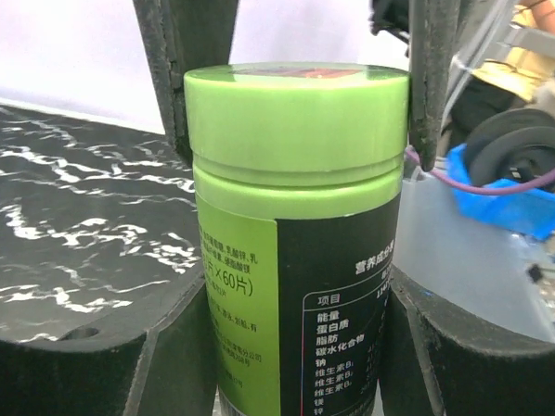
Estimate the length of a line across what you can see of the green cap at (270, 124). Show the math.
Physical span ≈ 4.4 cm
Edge pixels: (188, 124), (406, 124)
Span in the image = 406 - 188 = 218 px
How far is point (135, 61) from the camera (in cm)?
65.6
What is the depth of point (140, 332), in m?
0.073
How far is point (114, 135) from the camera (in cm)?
65.9
